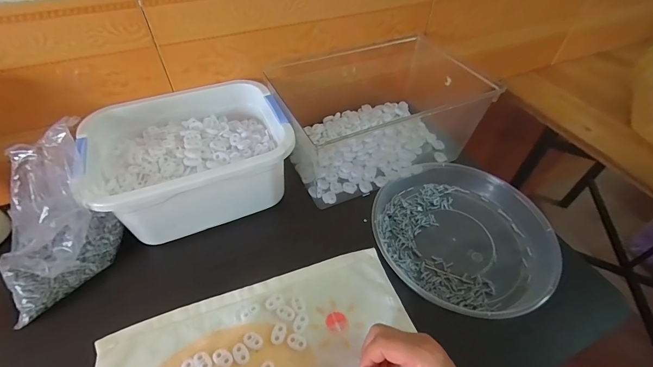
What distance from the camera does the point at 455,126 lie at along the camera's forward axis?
1.765ft

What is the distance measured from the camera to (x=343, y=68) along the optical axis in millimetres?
546

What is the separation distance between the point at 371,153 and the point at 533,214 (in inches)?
10.07

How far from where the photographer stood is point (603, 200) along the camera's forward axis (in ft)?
4.302

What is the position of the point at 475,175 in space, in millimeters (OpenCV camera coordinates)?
(238, -13, 506)

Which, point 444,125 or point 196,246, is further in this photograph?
point 444,125

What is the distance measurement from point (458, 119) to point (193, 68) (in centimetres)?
42.3

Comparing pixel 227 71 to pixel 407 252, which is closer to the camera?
pixel 407 252

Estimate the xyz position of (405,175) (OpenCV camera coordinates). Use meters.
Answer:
(0.130, -0.014, 0.525)

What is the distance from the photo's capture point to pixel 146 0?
0.385 metres

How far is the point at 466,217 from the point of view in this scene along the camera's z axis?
0.473m

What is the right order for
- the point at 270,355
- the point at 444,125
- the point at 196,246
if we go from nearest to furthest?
the point at 270,355 < the point at 196,246 < the point at 444,125

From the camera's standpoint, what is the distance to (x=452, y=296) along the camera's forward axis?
388 millimetres

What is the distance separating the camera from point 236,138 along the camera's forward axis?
0.456m

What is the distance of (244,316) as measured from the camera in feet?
1.193

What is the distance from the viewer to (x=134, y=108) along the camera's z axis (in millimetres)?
444

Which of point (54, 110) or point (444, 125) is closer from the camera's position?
point (54, 110)

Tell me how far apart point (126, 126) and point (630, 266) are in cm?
152.1

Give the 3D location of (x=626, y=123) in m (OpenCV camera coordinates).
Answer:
(0.651, -0.130, 0.688)

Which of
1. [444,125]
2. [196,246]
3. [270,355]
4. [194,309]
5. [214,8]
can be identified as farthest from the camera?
[444,125]

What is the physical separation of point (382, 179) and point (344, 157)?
0.250ft

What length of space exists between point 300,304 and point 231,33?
1.238 feet

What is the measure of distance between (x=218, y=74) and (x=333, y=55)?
0.626 feet
